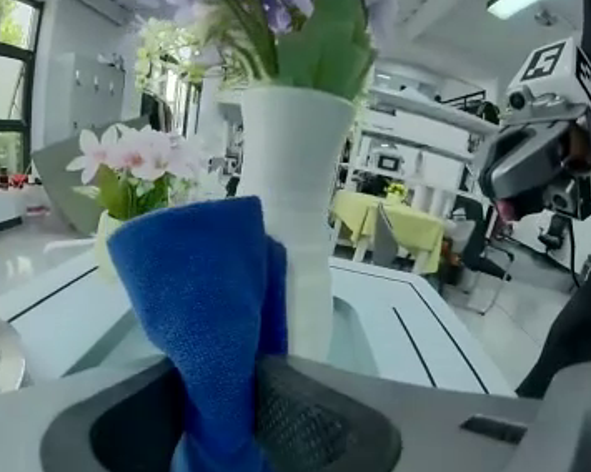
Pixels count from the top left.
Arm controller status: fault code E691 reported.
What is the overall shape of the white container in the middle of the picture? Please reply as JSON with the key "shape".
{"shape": "tall cylinder, wider at the top"}
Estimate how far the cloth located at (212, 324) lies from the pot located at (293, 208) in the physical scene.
Approx. 6.5 cm.
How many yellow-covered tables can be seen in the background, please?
There is one yellow-covered table.
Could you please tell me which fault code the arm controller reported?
Fault code E691.
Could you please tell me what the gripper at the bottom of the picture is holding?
It is holding a blue cloth.
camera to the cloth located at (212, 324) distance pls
Approx. 8.0 cm.
